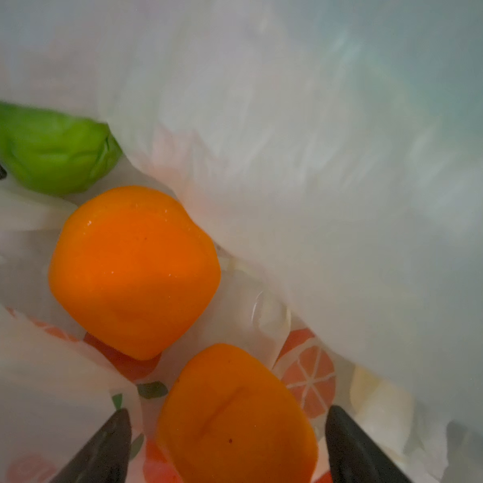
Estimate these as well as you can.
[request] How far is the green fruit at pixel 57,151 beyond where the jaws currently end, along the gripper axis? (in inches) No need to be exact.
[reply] 2 in
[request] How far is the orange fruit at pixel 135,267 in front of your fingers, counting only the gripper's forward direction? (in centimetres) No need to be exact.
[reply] 4 cm
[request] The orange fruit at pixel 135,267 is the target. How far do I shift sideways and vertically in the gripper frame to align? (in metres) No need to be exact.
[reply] Left: 0.04 m, up: 0.03 m
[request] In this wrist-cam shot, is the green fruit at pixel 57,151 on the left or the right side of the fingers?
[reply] Left
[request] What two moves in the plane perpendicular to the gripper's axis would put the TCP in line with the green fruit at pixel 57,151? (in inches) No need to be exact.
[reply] Left: 3 in, up: 3 in
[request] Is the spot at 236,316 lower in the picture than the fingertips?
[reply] No
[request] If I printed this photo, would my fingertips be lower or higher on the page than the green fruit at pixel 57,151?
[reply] Lower
